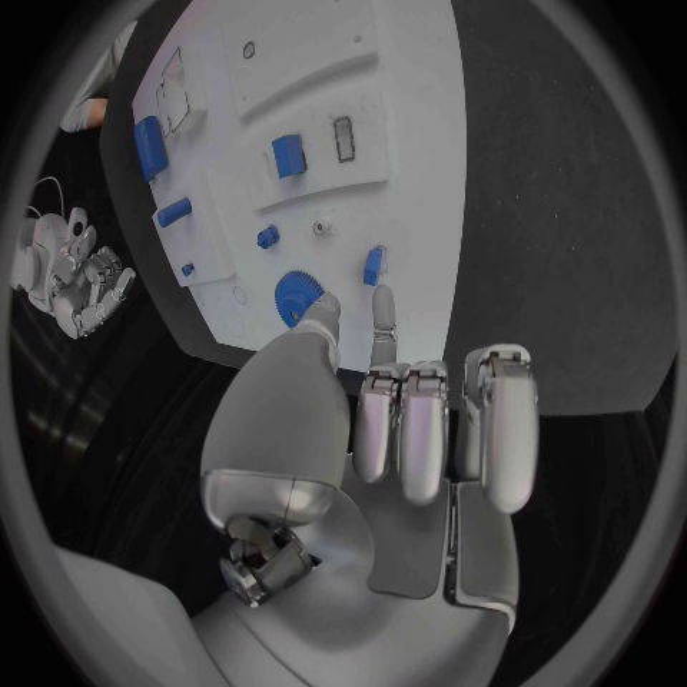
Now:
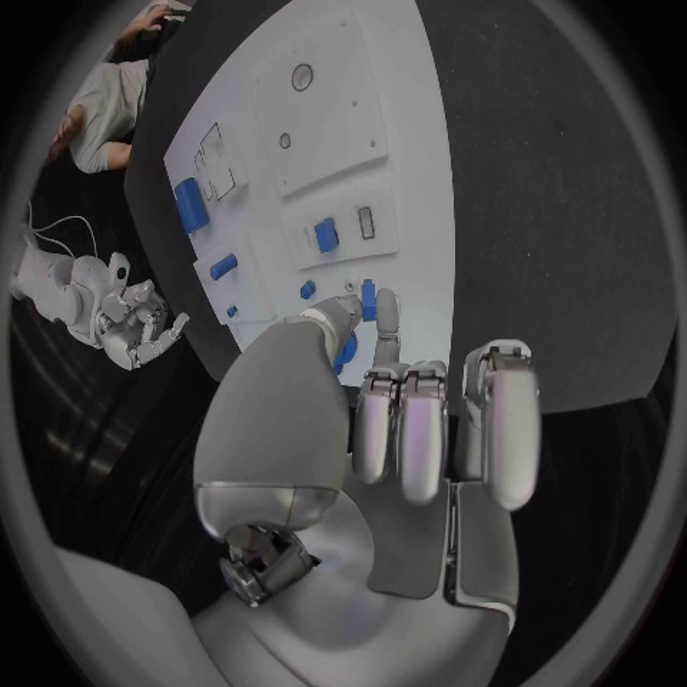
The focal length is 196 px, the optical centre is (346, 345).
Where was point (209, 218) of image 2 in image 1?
[168, 160]
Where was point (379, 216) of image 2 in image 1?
[363, 130]
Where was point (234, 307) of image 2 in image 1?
[190, 264]
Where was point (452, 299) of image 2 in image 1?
[458, 257]
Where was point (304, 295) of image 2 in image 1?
[262, 243]
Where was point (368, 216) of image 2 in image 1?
[347, 130]
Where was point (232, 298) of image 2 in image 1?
[188, 253]
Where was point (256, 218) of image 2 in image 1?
[214, 150]
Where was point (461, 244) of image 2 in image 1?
[473, 182]
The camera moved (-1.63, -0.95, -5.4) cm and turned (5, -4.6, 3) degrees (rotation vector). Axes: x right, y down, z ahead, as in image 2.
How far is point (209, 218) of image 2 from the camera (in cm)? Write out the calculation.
Match in image 1: (168, 160)
Lens distortion: too large to triangulate
Depth by eye ≈ 22.2 cm
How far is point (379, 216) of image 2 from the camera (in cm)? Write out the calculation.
Match in image 1: (363, 130)
Lens distortion: too large to triangulate
Depth by eye ≈ 15.6 cm
